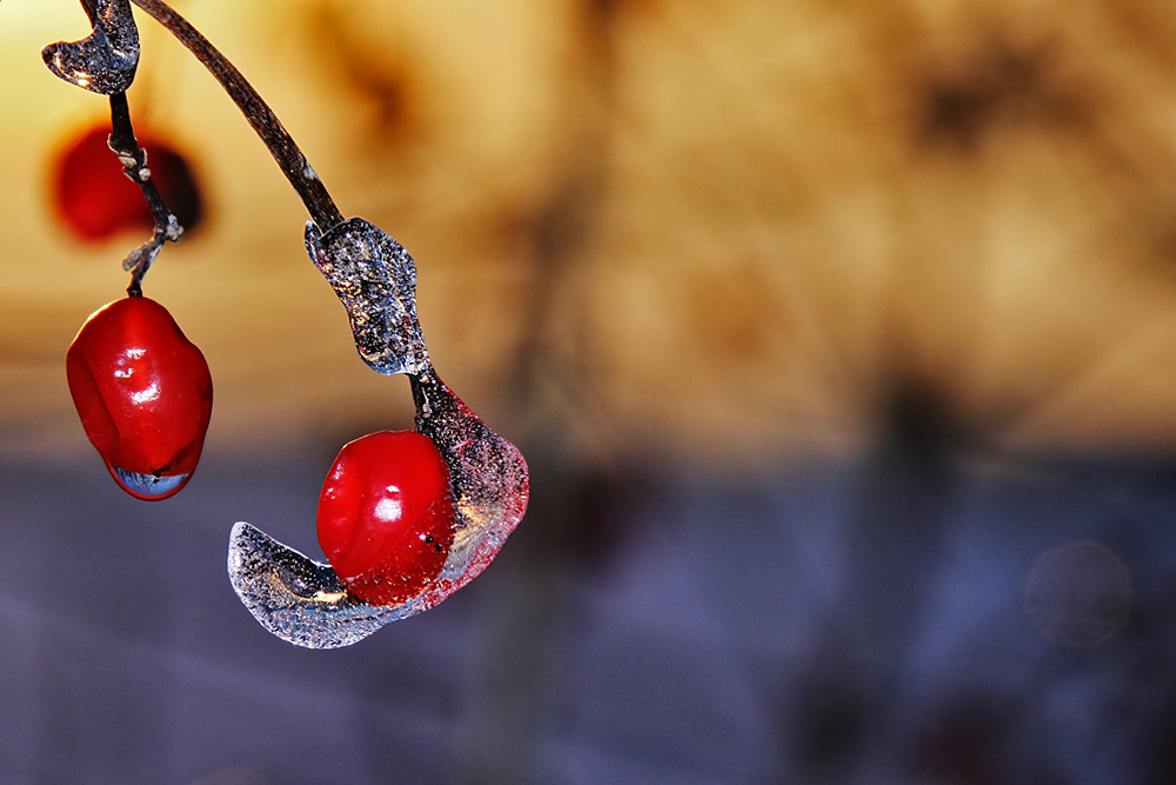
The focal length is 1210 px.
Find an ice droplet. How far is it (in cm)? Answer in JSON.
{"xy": [148, 484], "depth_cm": 5.9}
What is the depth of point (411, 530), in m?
0.056
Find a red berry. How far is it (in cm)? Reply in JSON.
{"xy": [141, 396], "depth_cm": 5.8}
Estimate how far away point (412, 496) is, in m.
0.056
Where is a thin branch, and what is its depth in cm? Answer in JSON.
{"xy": [149, 194], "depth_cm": 5.7}
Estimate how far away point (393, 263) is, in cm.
5.5
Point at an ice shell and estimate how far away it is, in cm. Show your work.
Location: (475, 544)
Edge pixels: (261, 624), (518, 450)
Apparent size = sqrt((518 - 261)^2 + (624 - 450)^2) = 310 px
Real size: about 1.5 cm
Distance = focal length * real size / apparent size = 1210 * 1.5 / 310 = 5.9 cm
